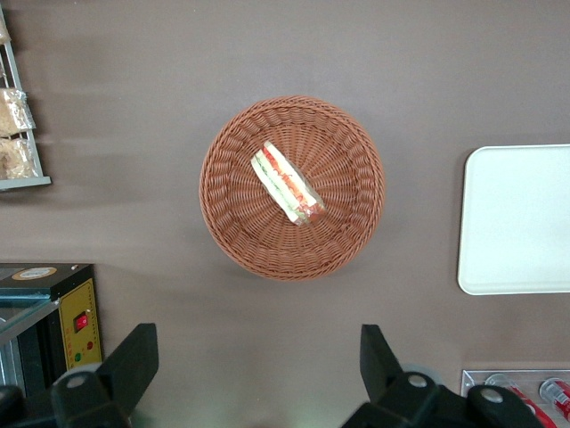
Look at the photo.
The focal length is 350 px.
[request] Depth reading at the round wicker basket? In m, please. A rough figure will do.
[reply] 0.57
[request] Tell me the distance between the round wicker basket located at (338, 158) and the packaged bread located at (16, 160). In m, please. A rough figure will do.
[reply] 0.52
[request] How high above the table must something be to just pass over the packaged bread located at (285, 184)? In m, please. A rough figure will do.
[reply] 0.13
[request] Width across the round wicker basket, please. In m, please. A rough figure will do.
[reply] 0.29
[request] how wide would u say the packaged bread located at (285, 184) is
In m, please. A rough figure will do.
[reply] 0.06
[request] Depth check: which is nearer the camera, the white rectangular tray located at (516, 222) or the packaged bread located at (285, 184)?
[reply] packaged bread
